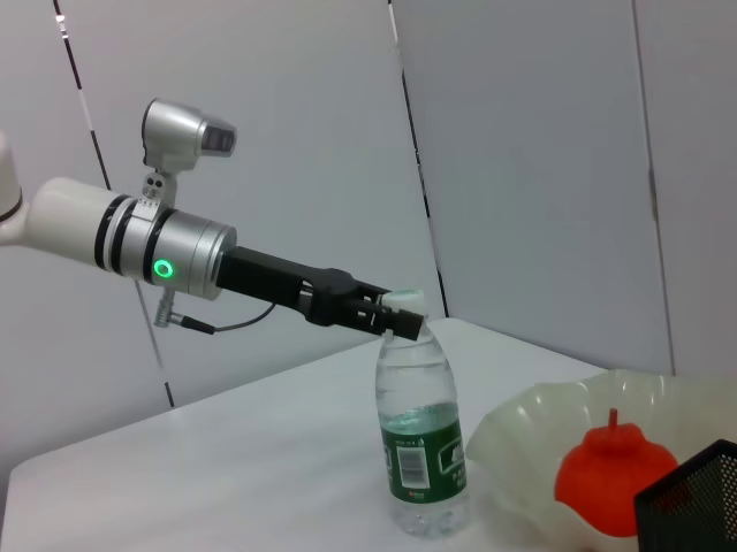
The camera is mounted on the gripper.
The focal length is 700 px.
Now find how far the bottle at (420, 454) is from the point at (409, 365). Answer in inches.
2.5 inches
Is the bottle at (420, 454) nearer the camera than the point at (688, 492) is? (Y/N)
N
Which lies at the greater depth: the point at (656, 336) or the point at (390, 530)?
The point at (656, 336)
